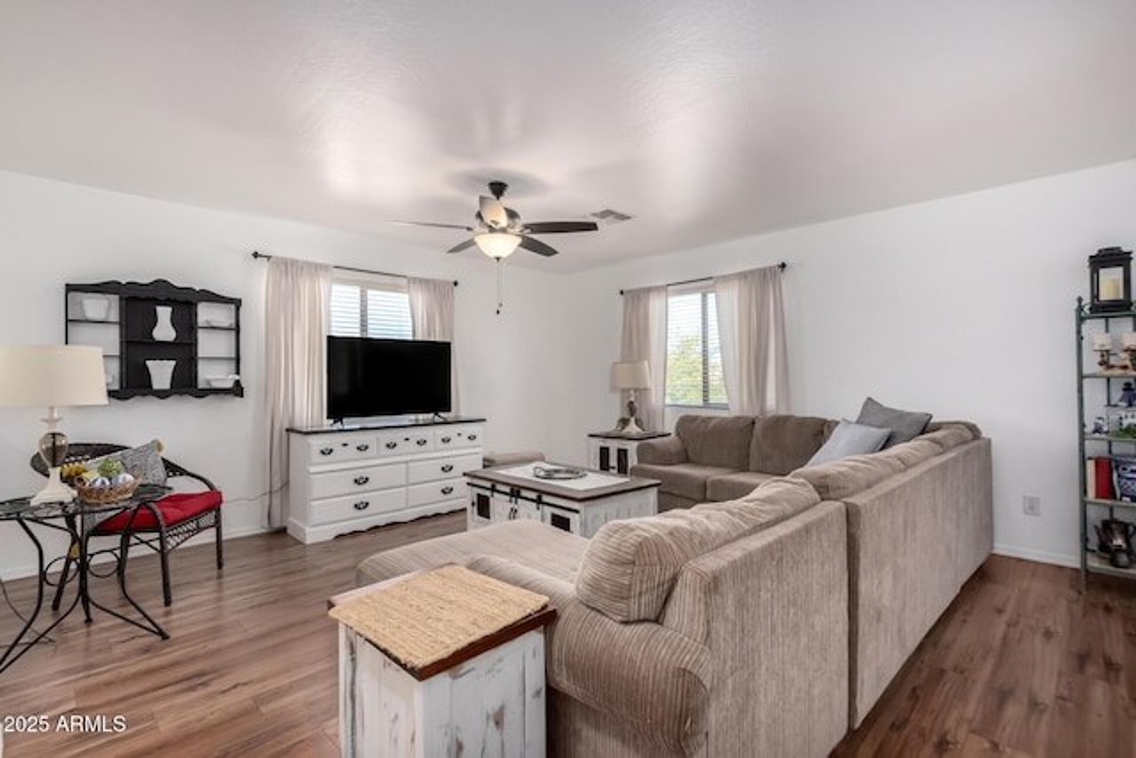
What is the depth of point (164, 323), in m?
3.859
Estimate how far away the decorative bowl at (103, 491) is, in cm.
252.9
